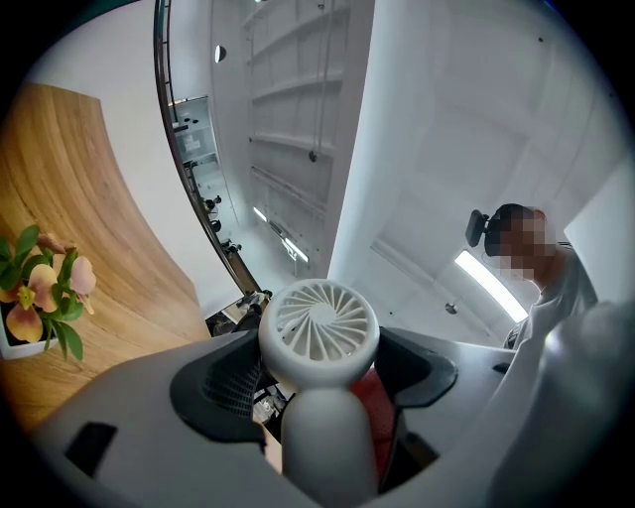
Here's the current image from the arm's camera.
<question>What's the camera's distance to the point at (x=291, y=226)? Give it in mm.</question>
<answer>The point at (x=291, y=226) is at a depth of 5382 millimetres.</answer>
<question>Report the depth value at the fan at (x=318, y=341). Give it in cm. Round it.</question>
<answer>The fan at (x=318, y=341) sits 6 centimetres from the camera.</answer>
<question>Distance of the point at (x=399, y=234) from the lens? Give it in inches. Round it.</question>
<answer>Seen from the camera, the point at (x=399, y=234) lies at a depth of 103 inches.</answer>
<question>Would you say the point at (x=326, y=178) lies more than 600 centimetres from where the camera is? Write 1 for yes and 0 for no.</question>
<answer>0</answer>
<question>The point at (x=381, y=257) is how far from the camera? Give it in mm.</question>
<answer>In this image, the depth of the point at (x=381, y=257) is roughly 3037 millimetres.</answer>
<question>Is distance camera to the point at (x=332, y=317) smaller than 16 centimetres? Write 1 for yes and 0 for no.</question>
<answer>1</answer>
